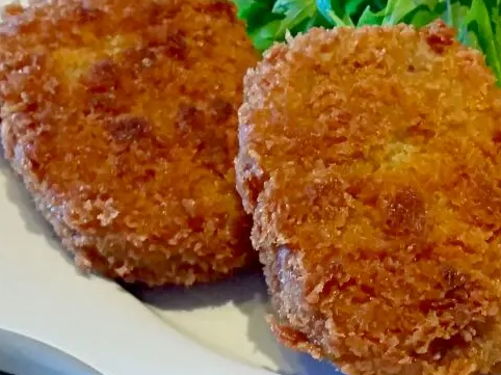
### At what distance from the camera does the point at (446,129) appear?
Measured from the camera, the point at (446,129) is 36 centimeters away.

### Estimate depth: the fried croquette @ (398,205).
The camera sees the fried croquette @ (398,205) at a depth of 35 centimeters.

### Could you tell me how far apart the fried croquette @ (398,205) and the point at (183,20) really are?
The segment joining the fried croquette @ (398,205) and the point at (183,20) has a length of 7 centimeters.

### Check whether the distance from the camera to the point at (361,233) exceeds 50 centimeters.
no

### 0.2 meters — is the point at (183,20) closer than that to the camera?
no

